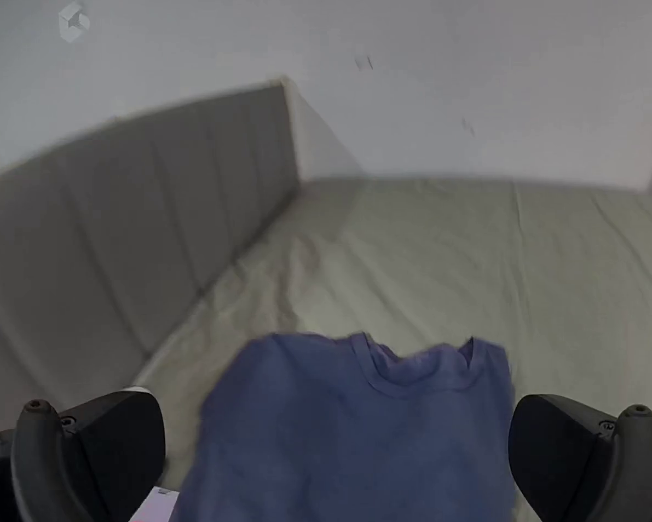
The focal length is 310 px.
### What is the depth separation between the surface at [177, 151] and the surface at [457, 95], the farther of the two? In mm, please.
349 mm

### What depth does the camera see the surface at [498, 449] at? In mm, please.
259 mm

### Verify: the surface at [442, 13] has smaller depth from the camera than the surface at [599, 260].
no

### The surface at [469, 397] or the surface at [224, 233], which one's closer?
the surface at [469, 397]

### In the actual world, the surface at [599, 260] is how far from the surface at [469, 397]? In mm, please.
452 mm

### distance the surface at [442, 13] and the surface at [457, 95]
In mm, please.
268 mm

